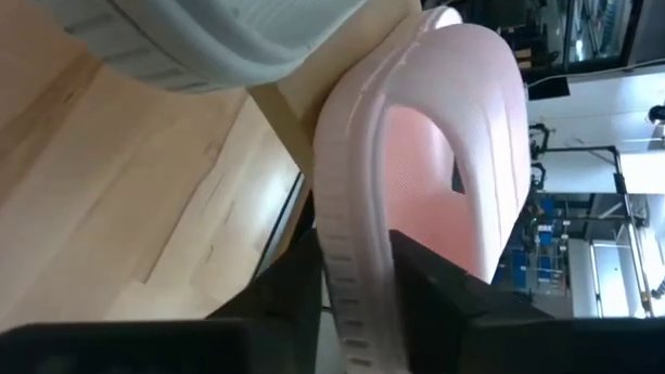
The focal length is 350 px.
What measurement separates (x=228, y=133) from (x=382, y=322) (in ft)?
0.770

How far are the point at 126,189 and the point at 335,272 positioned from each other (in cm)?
17.6

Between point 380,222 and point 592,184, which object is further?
point 592,184

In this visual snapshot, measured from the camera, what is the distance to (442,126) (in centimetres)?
10.3

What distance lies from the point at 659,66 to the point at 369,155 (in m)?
5.362

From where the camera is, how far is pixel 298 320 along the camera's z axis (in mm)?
64

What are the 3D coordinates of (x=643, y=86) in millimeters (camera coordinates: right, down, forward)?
(3510, -1136, 3975)

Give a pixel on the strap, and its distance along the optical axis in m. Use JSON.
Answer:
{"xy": [487, 119], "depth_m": 0.113}

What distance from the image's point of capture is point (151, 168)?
0.229 meters

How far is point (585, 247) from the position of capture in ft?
14.434

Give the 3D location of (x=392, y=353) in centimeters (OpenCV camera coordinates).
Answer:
(1.6, 4.5, 9.5)

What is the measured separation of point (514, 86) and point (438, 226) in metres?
0.061

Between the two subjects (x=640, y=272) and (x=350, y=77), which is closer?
(x=350, y=77)

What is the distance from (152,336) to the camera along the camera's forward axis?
0.115 ft

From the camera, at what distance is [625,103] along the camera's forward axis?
161.45 inches

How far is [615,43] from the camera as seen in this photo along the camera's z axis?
394.8 cm

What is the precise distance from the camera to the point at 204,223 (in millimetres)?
267
